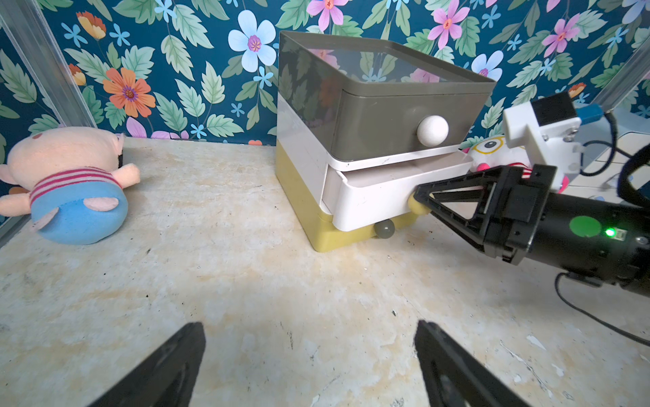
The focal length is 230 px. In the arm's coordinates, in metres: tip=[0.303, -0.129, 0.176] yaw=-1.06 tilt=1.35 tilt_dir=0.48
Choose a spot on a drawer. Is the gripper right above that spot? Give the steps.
Drawer: pixel (366, 195)
Going straight down, the gripper lands: below the picture
Error right in the picture ≈ 0.063 m
Error up in the picture ≈ 0.151 m
Picture right, in the arm's axes = (cos(yaw), sin(yaw)) = (cos(-1.06), sin(-1.06)) = (0.489, -0.872)
Picture up, in the arm's axes = (-sin(yaw), cos(yaw)) = (0.872, 0.489)
Move = error right × picture right + error up × picture up = 0.063 × (0.489, -0.872) + 0.151 × (0.872, 0.489) = (0.162, 0.019) m
New position = tip + move = (0.303, -0.129) + (0.162, 0.019) = (0.465, -0.110) m
Length of the move = √(0.162² + 0.019²) = 0.163 m
Lined up (within 0.02 m)? 0.163 ≥ 0.02, so no
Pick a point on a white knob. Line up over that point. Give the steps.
White knob: pixel (434, 128)
Going straight down, the gripper lands: below the picture
Error right in the picture ≈ 0.120 m
Error up in the picture ≈ 0.181 m
Picture right, in the arm's axes = (cos(yaw), sin(yaw)) = (cos(-1.06), sin(-1.06)) = (0.489, -0.872)
Picture up, in the arm's axes = (-sin(yaw), cos(yaw)) = (0.872, 0.489)
Move = error right × picture right + error up × picture up = 0.120 × (0.489, -0.872) + 0.181 × (0.872, 0.489) = (0.217, -0.016) m
New position = tip + move = (0.303, -0.129) + (0.217, -0.016) = (0.520, -0.145) m
Length of the move = √(0.217² + (-0.016)²) = 0.218 m
Lined up before moving (within 0.02 m)? 0.218 ≥ 0.02, so no
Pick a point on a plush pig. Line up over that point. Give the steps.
Plush pig: pixel (62, 163)
Going straight down, the gripper lands: below the picture
Error right in the picture ≈ -0.298 m
Error up in the picture ≈ 0.201 m
Picture right, in the arm's axes = (cos(yaw), sin(yaw)) = (cos(-1.06), sin(-1.06)) = (0.489, -0.872)
Picture up, in the arm's axes = (-sin(yaw), cos(yaw)) = (0.872, 0.489)
Move = error right × picture right + error up × picture up = -0.298 × (0.489, -0.872) + 0.201 × (0.872, 0.489) = (0.030, 0.358) m
New position = tip + move = (0.303, -0.129) + (0.030, 0.358) = (0.333, 0.229) m
Length of the move = √(0.030² + 0.358²) = 0.359 m
Lined up before moving (within 0.02 m)? 0.359 ≥ 0.02, so no
